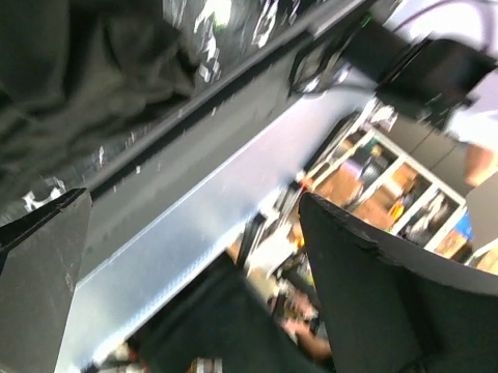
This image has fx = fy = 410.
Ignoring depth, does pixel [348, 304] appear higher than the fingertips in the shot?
No
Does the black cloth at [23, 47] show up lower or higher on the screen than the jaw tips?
Higher
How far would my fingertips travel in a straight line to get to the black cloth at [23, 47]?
Around 8.3 centimeters
